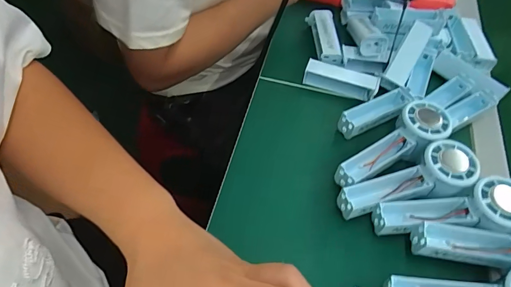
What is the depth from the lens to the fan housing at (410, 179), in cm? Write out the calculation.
Edge pixels: (336, 198), (480, 165)
Physical span across the view: about 16.0 cm
Apparent span = sqrt((480 - 336)^2 + (198 - 165)^2) = 148 px
Focal length: about 370 px
Distance from the camera = focal length * physical span / apparent span = 370 * 16.0 / 148 = 40.0 cm
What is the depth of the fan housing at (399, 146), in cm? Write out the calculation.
Edge pixels: (340, 186), (444, 109)
Physical span across the view: about 15.1 cm
Apparent span = sqrt((444 - 340)^2 + (186 - 109)^2) = 129 px
Distance from the camera = focal length * physical span / apparent span = 370 * 15.1 / 129 = 43.3 cm
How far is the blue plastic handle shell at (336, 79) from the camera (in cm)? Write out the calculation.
Edge pixels: (304, 70), (378, 91)
Physical span across the view: about 10.6 cm
Apparent span = sqrt((378 - 304)^2 + (91 - 70)^2) = 77 px
Distance from the camera = focal length * physical span / apparent span = 370 * 10.6 / 77 = 50.9 cm
